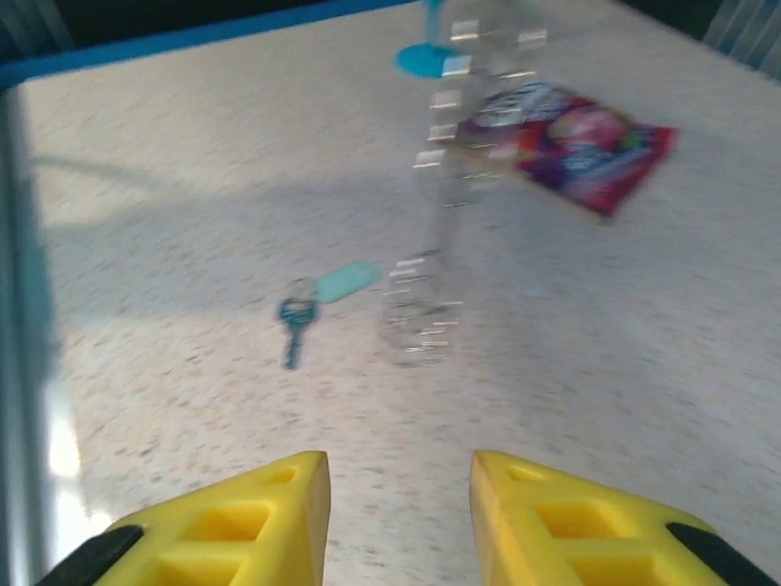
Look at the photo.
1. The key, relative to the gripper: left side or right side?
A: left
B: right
A: left
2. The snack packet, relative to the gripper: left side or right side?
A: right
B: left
A: right
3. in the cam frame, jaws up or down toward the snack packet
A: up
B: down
A: up
